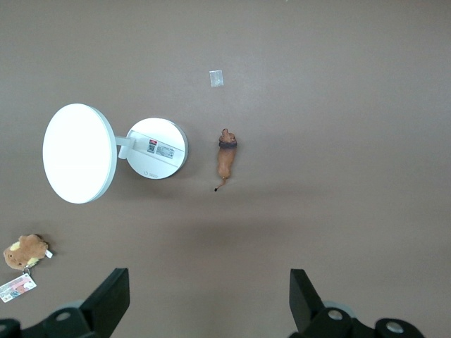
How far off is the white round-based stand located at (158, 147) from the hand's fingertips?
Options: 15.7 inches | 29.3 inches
15.7 inches
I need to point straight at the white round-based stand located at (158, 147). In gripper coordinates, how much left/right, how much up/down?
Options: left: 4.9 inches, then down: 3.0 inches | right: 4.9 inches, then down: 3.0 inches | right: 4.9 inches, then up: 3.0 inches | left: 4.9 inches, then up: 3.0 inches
left: 4.9 inches, then up: 3.0 inches
